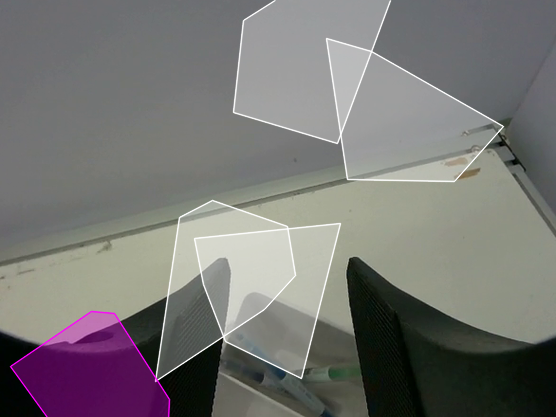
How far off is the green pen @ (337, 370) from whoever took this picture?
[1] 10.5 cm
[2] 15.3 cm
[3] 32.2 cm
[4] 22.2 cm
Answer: 4
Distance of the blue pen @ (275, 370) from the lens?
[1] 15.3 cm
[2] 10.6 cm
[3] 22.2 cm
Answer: 3
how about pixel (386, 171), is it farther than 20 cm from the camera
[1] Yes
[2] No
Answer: 1
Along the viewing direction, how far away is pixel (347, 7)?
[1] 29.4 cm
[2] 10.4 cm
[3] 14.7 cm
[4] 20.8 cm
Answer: 1
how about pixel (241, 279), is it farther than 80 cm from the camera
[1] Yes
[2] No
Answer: 2
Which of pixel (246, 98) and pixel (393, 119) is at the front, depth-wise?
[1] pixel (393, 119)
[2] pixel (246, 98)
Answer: 2
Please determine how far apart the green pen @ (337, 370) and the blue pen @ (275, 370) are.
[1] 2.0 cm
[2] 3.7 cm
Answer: 2
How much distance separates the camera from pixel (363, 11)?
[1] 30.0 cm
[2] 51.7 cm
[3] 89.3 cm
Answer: 1
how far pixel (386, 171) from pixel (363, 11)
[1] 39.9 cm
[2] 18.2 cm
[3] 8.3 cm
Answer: 2
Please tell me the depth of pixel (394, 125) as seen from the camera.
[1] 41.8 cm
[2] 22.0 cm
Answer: 1
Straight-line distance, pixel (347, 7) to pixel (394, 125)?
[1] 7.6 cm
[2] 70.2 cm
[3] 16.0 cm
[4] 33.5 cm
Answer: 3
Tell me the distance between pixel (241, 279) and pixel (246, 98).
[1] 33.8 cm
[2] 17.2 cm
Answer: 2
